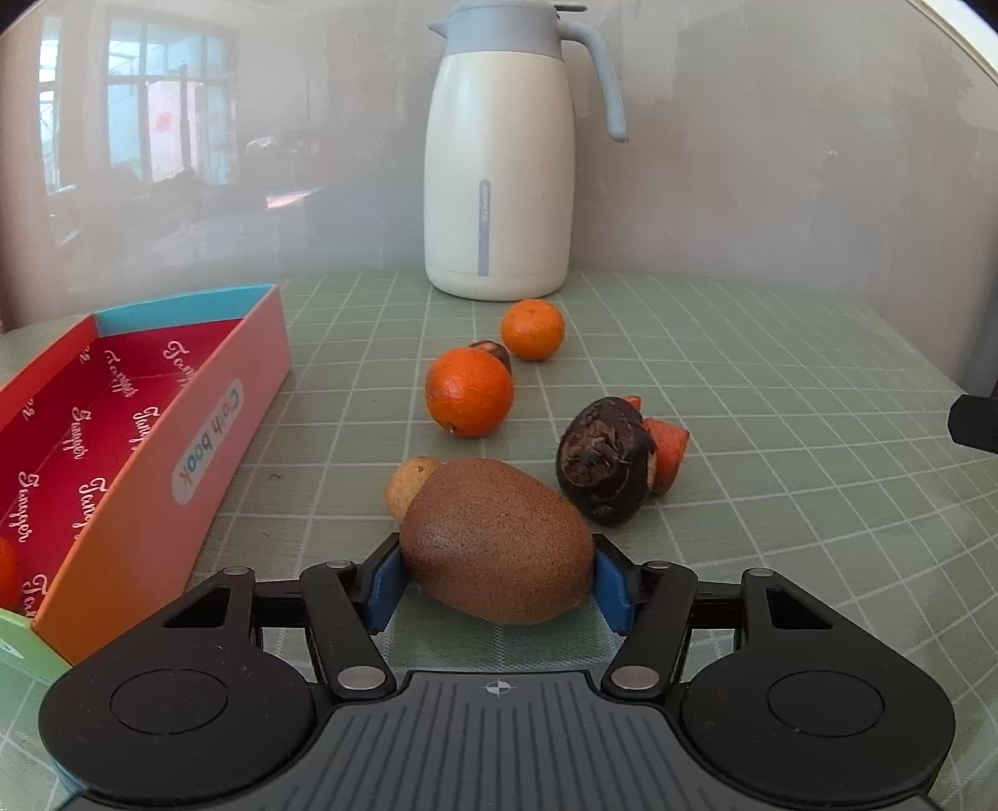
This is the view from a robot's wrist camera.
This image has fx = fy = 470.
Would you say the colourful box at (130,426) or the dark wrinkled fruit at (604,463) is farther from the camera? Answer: colourful box
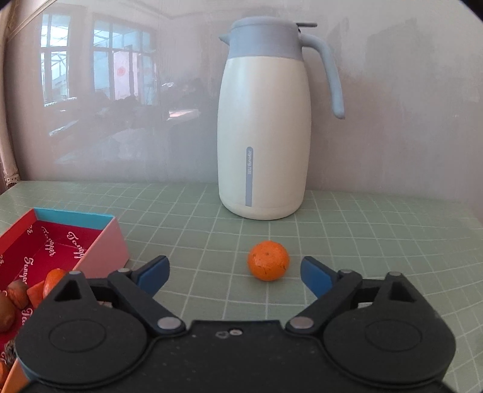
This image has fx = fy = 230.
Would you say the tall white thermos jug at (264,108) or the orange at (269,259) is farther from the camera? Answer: tall white thermos jug
